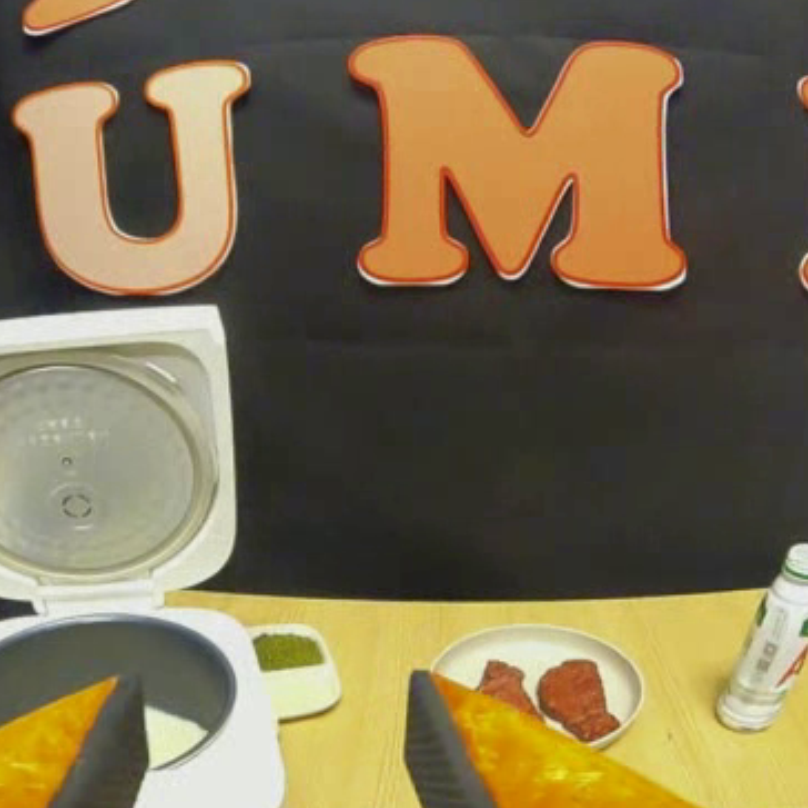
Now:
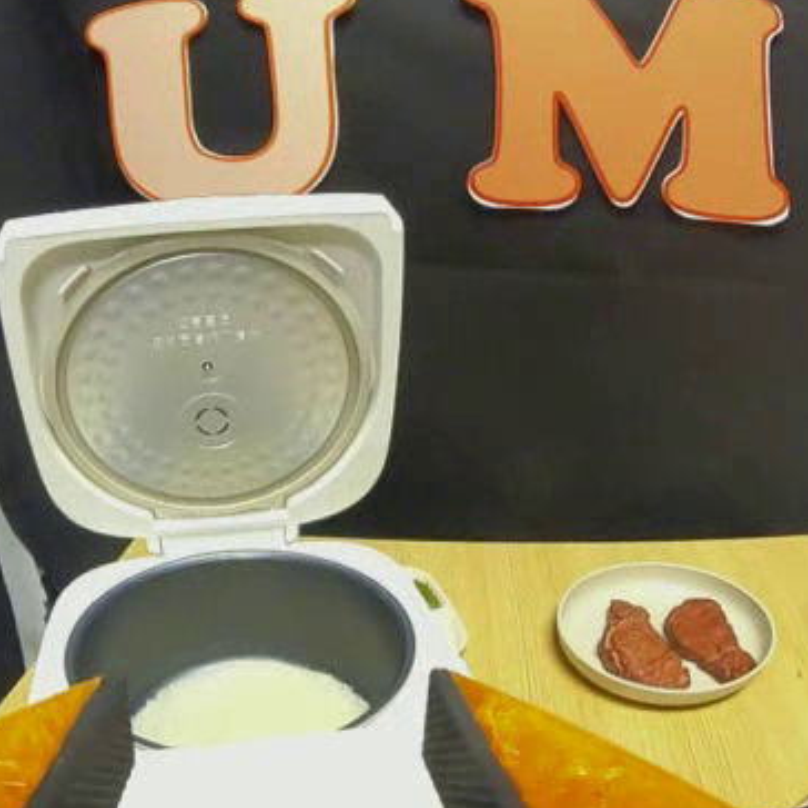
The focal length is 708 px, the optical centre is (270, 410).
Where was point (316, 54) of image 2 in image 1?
[215, 138]
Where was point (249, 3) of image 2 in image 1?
[155, 88]
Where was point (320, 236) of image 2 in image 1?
[155, 350]
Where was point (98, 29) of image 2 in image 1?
[23, 114]
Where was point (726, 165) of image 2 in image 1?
[618, 231]
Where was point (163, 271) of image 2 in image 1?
[21, 383]
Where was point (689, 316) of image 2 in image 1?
[579, 383]
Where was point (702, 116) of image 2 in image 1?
[593, 182]
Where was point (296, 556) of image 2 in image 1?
[149, 619]
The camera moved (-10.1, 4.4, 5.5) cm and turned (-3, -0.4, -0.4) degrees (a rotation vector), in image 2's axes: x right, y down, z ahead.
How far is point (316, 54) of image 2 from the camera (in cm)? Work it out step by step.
In image 1: (215, 138)
Lens distortion: too large to triangulate
Depth by eye ≈ 67.3 cm
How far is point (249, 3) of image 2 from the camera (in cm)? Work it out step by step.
In image 1: (155, 88)
Lens distortion: too large to triangulate
Depth by eye ≈ 67.1 cm
